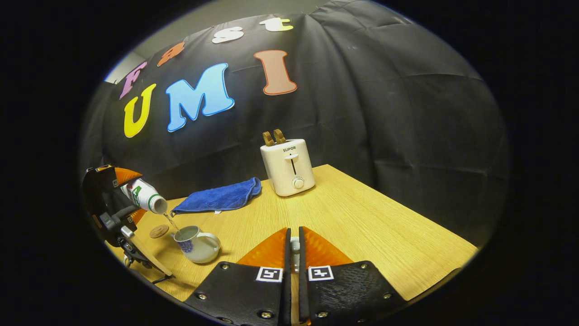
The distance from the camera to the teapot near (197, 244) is 168 mm.
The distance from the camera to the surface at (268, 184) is 593 mm.
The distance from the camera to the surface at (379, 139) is 481 mm.
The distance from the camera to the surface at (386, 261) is 113 mm.
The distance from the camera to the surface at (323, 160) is 709 mm.
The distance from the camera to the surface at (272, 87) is 589 mm.
